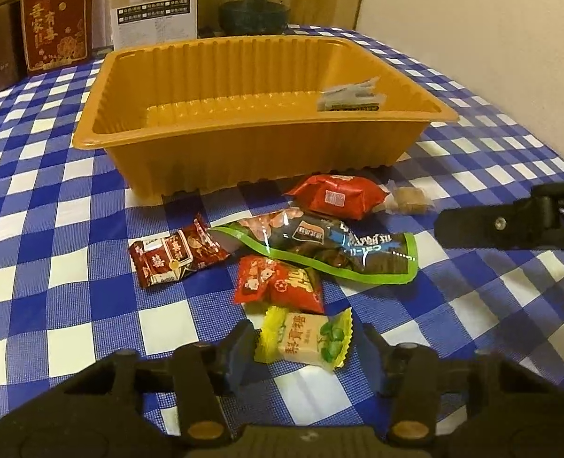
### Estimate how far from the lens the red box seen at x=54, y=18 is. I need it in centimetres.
37.3 cm.

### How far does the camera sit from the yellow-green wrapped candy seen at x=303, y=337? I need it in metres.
0.156 m.

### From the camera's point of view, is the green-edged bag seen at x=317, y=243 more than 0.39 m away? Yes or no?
No.

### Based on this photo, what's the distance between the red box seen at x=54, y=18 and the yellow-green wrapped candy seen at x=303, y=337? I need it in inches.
22.1 in.

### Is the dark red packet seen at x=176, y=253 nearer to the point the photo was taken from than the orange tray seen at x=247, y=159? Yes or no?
Yes.

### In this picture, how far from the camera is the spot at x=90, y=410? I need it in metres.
0.059 m.

